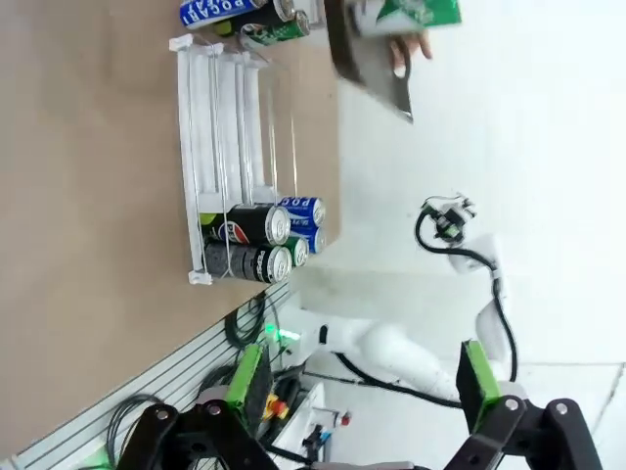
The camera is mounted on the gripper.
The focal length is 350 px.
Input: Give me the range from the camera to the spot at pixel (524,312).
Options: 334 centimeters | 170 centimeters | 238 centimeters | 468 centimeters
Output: 170 centimeters
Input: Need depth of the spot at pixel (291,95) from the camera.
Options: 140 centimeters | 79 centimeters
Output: 79 centimeters
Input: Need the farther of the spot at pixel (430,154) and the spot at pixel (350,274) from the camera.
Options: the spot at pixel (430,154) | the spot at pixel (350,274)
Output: the spot at pixel (350,274)
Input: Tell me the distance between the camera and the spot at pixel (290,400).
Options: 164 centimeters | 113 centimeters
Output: 113 centimeters
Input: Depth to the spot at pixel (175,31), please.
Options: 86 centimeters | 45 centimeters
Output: 45 centimeters
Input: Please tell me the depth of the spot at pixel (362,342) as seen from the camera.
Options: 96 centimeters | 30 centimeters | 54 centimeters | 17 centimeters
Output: 96 centimeters
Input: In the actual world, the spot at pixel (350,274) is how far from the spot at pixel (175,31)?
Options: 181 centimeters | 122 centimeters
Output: 181 centimeters
